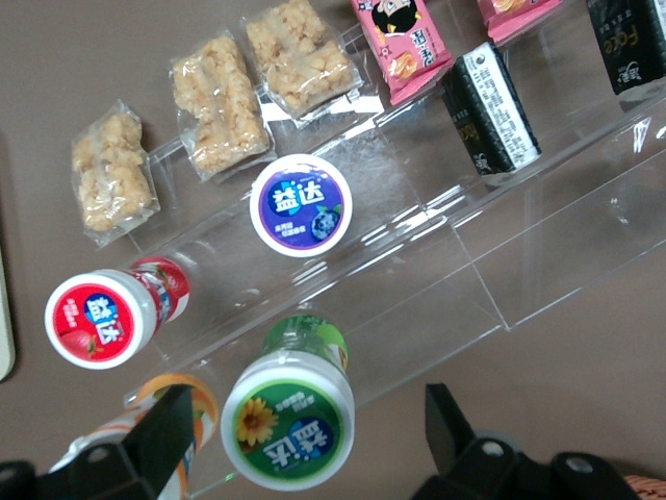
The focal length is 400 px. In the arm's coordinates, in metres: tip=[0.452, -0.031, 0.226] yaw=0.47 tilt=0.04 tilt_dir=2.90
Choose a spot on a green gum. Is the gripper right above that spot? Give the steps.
Green gum: at (288, 419)
Going straight down, the gripper lands at: (313, 383)
Offset right in the image: about -0.010 m
Offset up in the image: about -0.015 m
Image right, in the arm's axes = (cos(yaw), sin(yaw)) = (cos(0.47), sin(0.47)) = (0.892, 0.453)
Image up, in the arm's axes = (-sin(yaw), cos(yaw)) = (-0.453, 0.892)
Move = offset right * image right + offset up * image up = -0.010 * (0.892, 0.453) + (-0.015) * (-0.453, 0.892) = (-0.002, -0.018) m
Target = tip + move = (0.452, -0.031) + (-0.002, -0.018) = (0.450, -0.049) m
Distance to move = sqrt((-0.002)^2 + (-0.018)^2) = 0.018 m
Lined up (within 0.02 m)? 0.018 < 0.02, so yes
